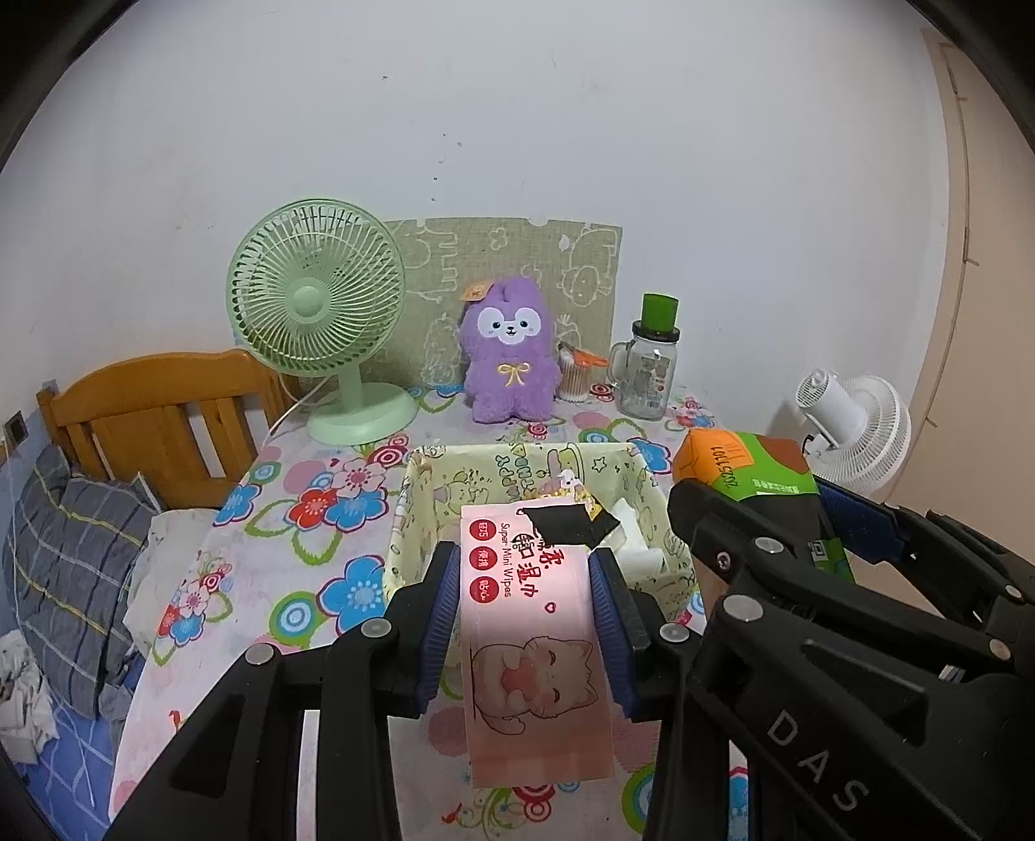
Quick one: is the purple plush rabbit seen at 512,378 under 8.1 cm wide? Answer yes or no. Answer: No
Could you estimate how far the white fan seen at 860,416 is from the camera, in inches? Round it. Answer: The distance between the lens and the white fan seen at 860,416 is 23 in.
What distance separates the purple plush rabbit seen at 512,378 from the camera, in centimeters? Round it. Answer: Along the camera's viewing axis, the purple plush rabbit seen at 512,378 is 54 cm out.
